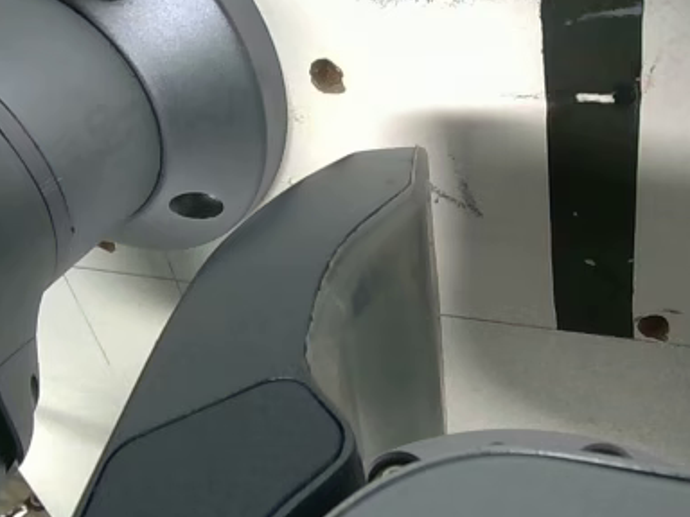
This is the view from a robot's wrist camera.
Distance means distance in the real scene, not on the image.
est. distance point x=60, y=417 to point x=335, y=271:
281 mm
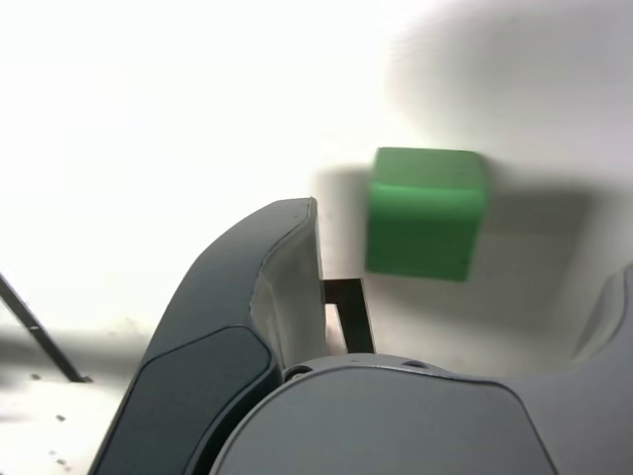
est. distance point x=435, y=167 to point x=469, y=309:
94 mm
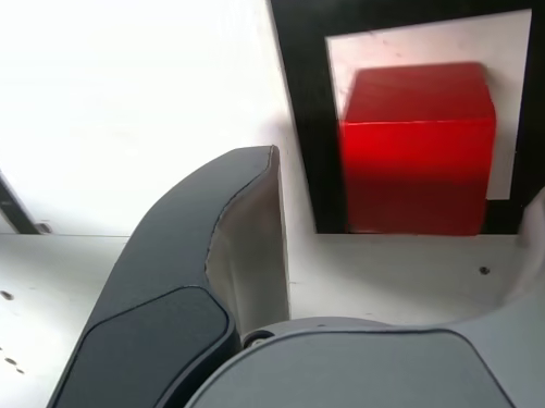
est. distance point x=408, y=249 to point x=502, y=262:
39 mm
